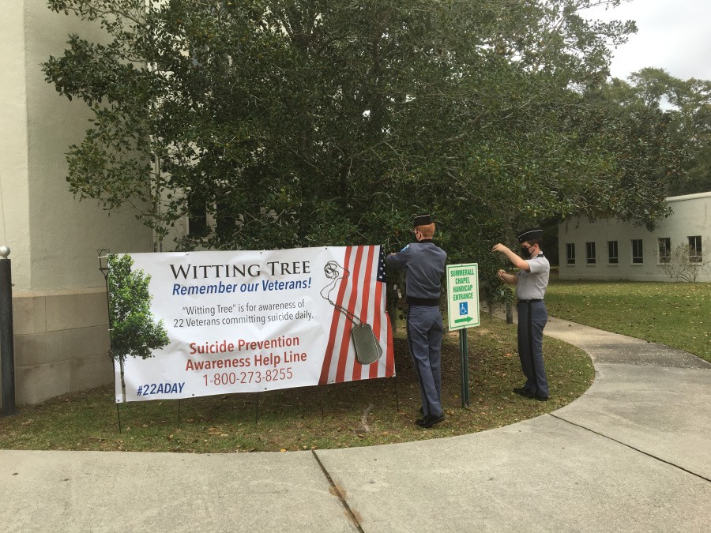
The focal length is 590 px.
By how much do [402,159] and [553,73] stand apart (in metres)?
3.43

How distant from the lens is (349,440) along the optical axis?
5.22 m

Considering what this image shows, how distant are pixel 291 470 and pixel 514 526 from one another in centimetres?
168

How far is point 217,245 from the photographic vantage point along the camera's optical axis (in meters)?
6.72

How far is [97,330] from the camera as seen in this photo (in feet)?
24.4

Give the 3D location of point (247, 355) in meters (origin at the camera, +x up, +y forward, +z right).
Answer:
(-0.86, 5.69, -1.04)

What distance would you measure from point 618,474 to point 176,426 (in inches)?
153

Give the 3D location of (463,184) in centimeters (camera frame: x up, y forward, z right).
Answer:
(87, 628, 114)

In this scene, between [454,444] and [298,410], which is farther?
[298,410]

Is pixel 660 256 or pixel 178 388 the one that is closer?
pixel 178 388

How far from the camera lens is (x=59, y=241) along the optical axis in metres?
7.05

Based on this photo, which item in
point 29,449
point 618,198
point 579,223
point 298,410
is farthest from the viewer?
point 579,223

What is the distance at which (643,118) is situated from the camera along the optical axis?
78.4 ft

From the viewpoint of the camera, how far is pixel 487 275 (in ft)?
24.2

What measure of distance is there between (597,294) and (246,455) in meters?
20.8

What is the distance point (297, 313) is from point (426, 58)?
3.19 meters

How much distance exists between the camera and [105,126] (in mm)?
6121

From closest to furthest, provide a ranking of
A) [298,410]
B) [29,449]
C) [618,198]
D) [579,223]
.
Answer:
1. [29,449]
2. [298,410]
3. [618,198]
4. [579,223]

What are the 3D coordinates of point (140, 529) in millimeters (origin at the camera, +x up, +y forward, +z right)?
(-1546, 3479, -1265)

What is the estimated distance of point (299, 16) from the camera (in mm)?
6566

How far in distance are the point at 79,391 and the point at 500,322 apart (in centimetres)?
1051

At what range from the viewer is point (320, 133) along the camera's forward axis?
6820mm
